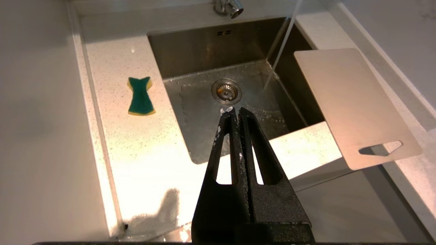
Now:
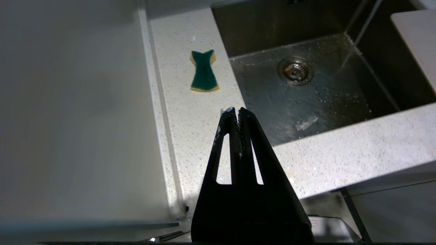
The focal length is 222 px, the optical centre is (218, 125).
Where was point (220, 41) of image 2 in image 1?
[156, 68]
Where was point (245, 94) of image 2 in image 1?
[182, 114]
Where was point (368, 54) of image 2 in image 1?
[283, 79]
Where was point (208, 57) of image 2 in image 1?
[145, 84]
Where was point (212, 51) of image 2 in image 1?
[148, 78]
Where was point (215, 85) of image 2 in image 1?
[151, 109]
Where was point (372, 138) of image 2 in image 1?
[281, 151]
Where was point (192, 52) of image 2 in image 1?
[129, 78]
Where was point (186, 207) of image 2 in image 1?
[126, 225]
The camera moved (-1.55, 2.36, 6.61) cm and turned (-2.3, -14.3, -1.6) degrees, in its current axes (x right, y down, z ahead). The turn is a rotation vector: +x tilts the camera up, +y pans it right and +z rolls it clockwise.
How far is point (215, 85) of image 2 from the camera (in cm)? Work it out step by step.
Match in image 1: (151, 109)
Lens distortion: small
With the camera's turn undone = (151, 109) rotated by (2.3, 14.3, 1.6) degrees = (209, 100)
Parallax in y = 100 - 85 = 15 px
Pixels from centre = 100 - 125 = -25 px
Depth = (focal length * move down - pixels from centre * move ahead) / parallax = (222 * 2.36 - (-25) * 6.61) / 15 = (523.92 - (-165.25)) / 15 = 689.17 / 15 = 45.9 cm
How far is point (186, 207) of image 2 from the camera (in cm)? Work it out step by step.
Match in image 1: (126, 225)
Lens distortion: small
With the camera's turn undone = (126, 225) rotated by (2.3, 14.3, 1.6) degrees = (185, 207)
Parallax in x = 185 - 186 = -1 px, too small to triangulate
Depth by eye ≈ 38.6 cm
